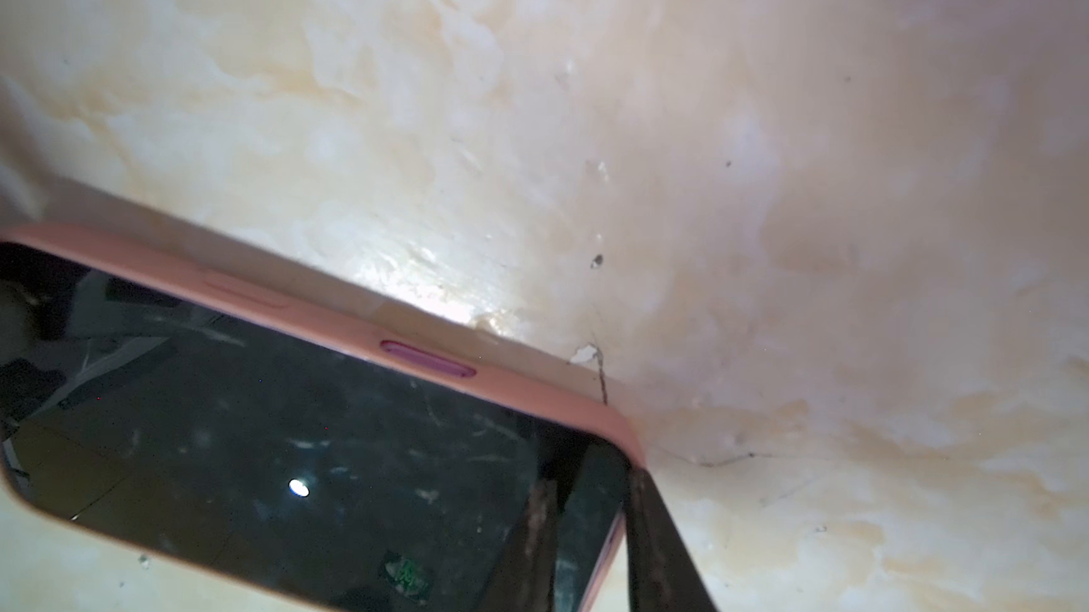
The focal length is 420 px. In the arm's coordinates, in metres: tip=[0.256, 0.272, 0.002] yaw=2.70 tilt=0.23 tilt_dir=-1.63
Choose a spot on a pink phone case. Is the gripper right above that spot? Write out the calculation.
Pink phone case: pixel (98, 249)
Where the gripper would land: (582, 494)
Gap right in the picture ≈ -0.096 m
Gap up in the picture ≈ 0.052 m
Picture right, in the arm's axes = (cos(yaw), sin(yaw)) = (cos(2.70), sin(2.70)) = (-0.904, 0.427)
Picture up, in the arm's axes = (-sin(yaw), cos(yaw)) = (-0.427, -0.904)
Move = gap right × picture right + gap up × picture up = -0.096 × (-0.904, 0.427) + 0.052 × (-0.427, -0.904) = (0.065, -0.088) m
Goal = tip + move = (0.256, 0.272) + (0.065, -0.088) = (0.321, 0.184) m
Length of the move = √(0.065² + (-0.088)²) = 0.109 m
Lined up (within 0.02 m)? 0.109 ≥ 0.02, so no
